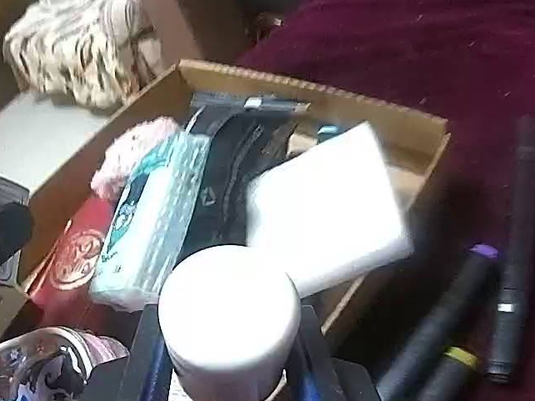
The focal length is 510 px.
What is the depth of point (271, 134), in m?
0.25
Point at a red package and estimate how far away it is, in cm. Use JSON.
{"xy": [73, 263], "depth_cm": 25.8}
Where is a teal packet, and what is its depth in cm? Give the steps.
Pixel: (152, 233)
Opposite edges: (121, 309), (182, 128)
Size in pixels = √((182 - 121)² + (309 - 128)²) = 191 px
True size ≈ 8.4 cm
Distance from the camera = focal length × true size / size in pixels = 510 × 8.4 / 191 = 22.4 cm
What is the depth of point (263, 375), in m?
0.10
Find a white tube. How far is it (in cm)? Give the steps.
Pixel: (227, 321)
Opposite edges: (167, 346), (299, 314)
Size in pixels = √((299 - 167)² + (346 - 314)²) = 136 px
True size ≈ 2.6 cm
Distance from the camera = focal length × true size / size in pixels = 510 × 2.6 / 136 = 9.8 cm
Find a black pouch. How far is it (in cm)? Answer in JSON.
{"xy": [236, 179], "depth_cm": 23.9}
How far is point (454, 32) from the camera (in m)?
0.33
